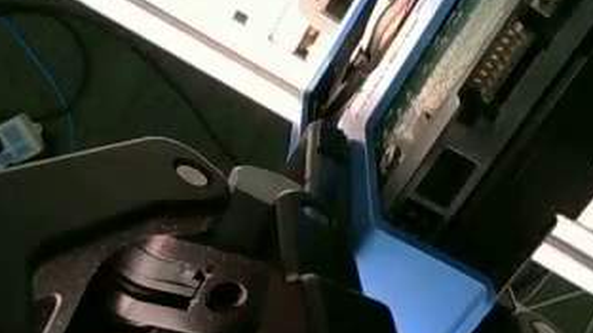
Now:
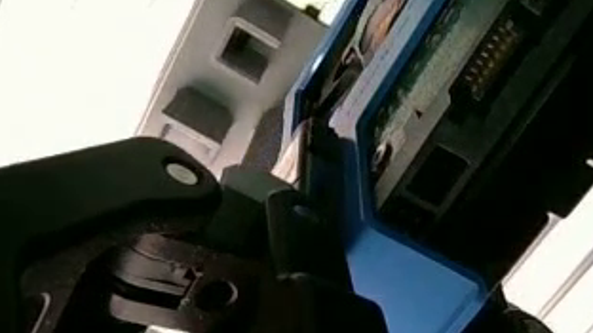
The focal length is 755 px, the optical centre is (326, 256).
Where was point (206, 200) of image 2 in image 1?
on the gripper
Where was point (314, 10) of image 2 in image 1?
out of view
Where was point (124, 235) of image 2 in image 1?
on the gripper
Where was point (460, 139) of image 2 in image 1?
moved
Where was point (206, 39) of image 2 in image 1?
out of view
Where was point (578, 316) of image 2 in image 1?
out of view
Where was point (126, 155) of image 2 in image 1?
on the gripper
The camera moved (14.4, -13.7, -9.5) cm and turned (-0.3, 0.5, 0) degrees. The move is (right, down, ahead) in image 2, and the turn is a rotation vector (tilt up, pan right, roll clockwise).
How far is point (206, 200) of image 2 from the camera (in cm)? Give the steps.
Match in image 1: it moves with the camera, so can't triangulate
Estimated depth ≈ 11.0 cm
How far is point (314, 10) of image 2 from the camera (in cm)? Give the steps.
Match in image 1: out of view, so can't triangulate
Estimated depth ≈ 43.3 cm
